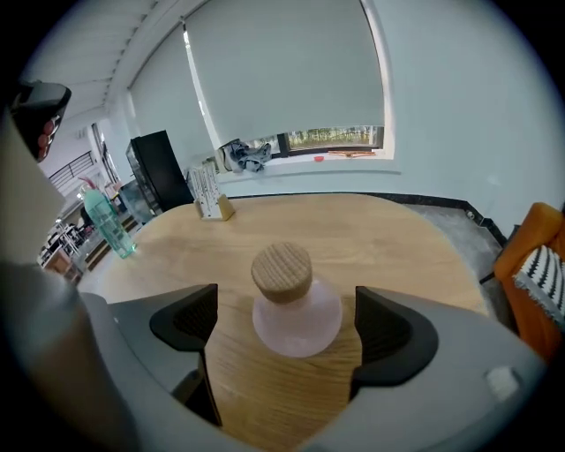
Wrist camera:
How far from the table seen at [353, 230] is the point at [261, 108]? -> ~136.5cm
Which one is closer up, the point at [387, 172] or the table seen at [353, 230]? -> the table seen at [353, 230]
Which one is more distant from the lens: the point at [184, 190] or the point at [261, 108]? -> the point at [184, 190]
